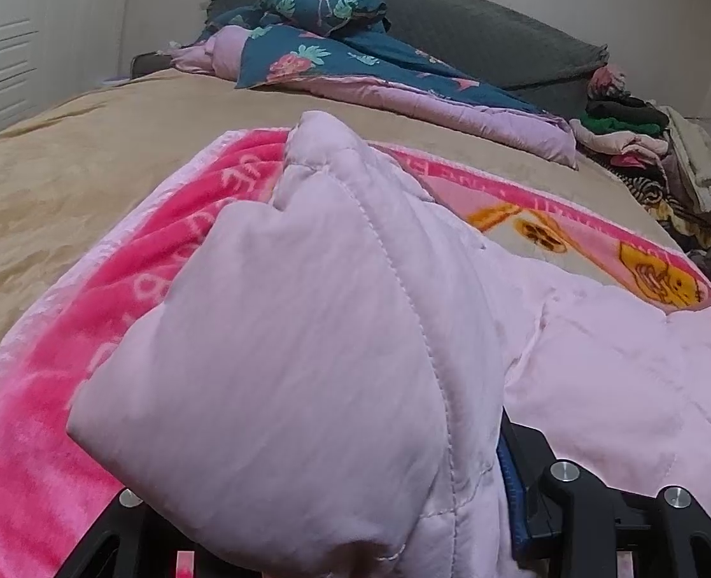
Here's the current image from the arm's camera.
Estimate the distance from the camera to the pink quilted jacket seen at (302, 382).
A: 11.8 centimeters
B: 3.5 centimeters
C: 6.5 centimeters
C

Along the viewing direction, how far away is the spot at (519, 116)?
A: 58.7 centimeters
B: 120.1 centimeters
B

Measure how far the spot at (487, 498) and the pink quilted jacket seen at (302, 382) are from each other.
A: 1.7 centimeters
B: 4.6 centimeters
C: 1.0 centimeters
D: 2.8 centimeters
B

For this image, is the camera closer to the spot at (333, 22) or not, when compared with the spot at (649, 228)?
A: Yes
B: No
B

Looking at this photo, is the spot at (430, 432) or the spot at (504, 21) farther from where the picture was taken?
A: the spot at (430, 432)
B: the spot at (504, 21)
B

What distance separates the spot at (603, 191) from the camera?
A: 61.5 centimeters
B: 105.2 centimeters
B

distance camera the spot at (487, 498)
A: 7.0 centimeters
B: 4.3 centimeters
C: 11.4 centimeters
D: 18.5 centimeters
A

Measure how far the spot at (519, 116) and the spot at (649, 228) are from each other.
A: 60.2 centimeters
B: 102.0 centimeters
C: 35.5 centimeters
A

